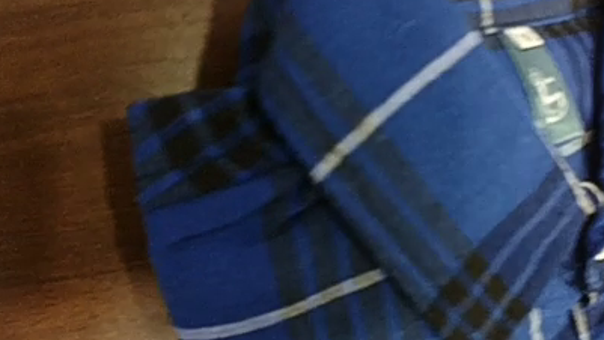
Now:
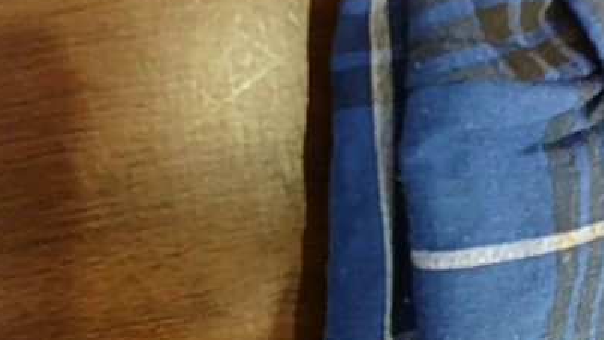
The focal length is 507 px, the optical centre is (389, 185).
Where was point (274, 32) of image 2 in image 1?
hidden
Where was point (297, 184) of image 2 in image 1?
hidden
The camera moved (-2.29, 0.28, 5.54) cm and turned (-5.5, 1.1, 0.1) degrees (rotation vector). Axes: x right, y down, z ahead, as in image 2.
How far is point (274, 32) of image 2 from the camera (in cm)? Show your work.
Match in image 1: hidden, so can't triangulate
Depth by eye ≈ 9.0 cm
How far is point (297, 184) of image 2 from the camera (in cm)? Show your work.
Match in image 1: hidden, so can't triangulate
Depth by eye ≈ 9.7 cm
